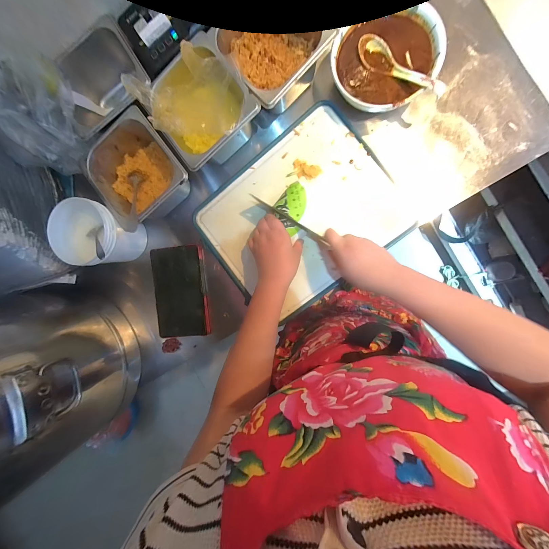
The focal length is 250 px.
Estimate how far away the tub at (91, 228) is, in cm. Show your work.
Opposite edges: (46, 231), (146, 232)
Physical size ≈ 20.5 cm
Size in the image = √((146 - 46)² + (232 - 231)²) = 100 px
Distance = focal length · physical size / size in the image = 250 · 20.5 / 100 = 51.2 cm
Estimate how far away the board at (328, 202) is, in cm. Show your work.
Opposite edges: (234, 282), (376, 155)
Physical size ≈ 37.8 cm
Size in the image = √((376 - 234)² + (282 - 155)²) = 191 px
Distance = focal length · physical size / size in the image = 250 · 37.8 / 191 = 49.5 cm
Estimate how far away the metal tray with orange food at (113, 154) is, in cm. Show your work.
Opposite edges: (103, 133), (166, 214)
Physical size ≈ 20.3 cm
Size in the image = √((166 - 103)² + (214 - 133)²) = 103 px
Distance = focal length · physical size / size in the image = 250 · 20.3 / 103 = 49.3 cm
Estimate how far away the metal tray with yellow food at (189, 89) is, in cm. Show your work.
Opposite edges: (123, 73), (201, 167)
Physical size ≈ 22.8 cm
Size in the image = √((201 - 123)² + (167 - 73)²) = 122 px
Distance = focal length · physical size / size in the image = 250 · 22.8 / 122 = 46.7 cm
